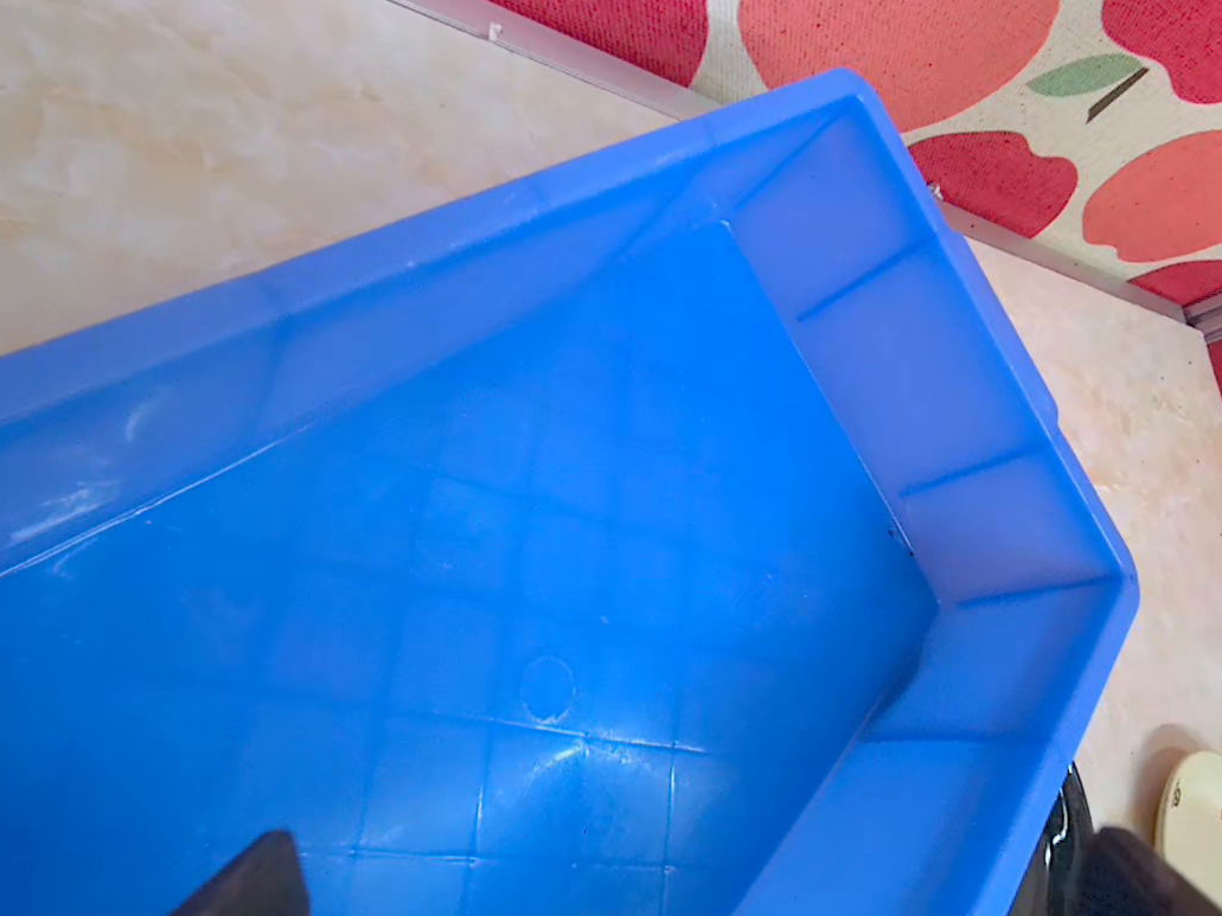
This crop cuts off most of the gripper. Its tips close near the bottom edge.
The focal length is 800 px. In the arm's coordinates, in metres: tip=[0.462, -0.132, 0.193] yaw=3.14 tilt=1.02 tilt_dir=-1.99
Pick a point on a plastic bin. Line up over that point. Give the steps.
Plastic bin: at (558, 548)
Spot straight below the gripper: (348, 836)
Offset right in the image ≈ 0.058 m
Offset up in the image ≈ 0.086 m
Image right, in the arm's axes = (cos(yaw), sin(yaw)) = (cos(3.14), sin(3.14)) = (-1.000, 0.002)
Image up, in the arm's axes = (-sin(yaw), cos(yaw)) = (-0.002, -1.000)
Move = offset right × image right + offset up × image up = 0.058 × (-1.000, 0.002) + 0.086 × (-0.002, -1.000) = (-0.058, -0.086) m
New position = tip + move = (0.462, -0.132) + (-0.058, -0.086) = (0.404, -0.218) m
Distance to move = √((-0.058)² + (-0.086)²) = 0.104 m
Already lined up (within 0.02 m)? 0.104 ≥ 0.02, so no
